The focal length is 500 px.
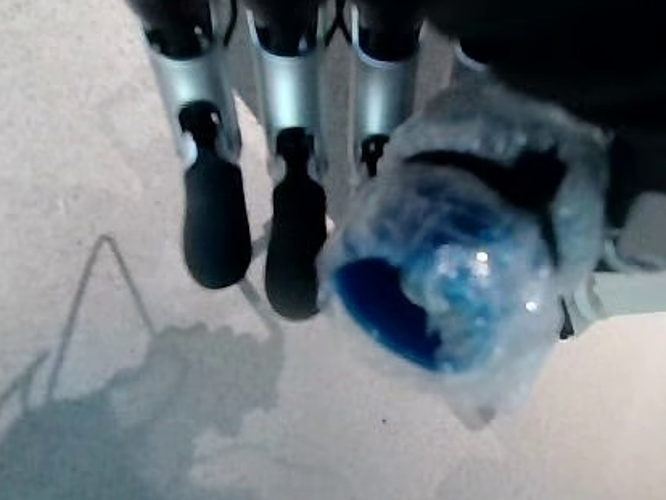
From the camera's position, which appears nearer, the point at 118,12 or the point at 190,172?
the point at 190,172

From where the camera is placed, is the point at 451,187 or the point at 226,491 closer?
the point at 451,187

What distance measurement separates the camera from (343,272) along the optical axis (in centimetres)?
10.5

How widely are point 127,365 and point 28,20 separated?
273mm

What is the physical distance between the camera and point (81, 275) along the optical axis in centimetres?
39.2

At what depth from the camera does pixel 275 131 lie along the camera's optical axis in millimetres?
148

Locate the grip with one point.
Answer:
(451, 278)

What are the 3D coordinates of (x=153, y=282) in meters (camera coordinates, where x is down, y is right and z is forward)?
(0.027, -0.145, 0.417)

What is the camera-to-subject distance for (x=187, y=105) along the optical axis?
5.11 inches

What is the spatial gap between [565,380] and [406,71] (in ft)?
2.082

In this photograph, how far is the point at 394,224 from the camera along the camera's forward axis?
0.089 m

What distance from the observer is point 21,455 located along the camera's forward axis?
0.345 metres

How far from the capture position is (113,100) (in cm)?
43.5

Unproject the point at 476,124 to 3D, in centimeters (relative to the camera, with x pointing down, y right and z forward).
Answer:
(-2.2, 2.5, 9.1)

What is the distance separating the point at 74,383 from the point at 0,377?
0.149 feet

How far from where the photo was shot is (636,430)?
709 millimetres
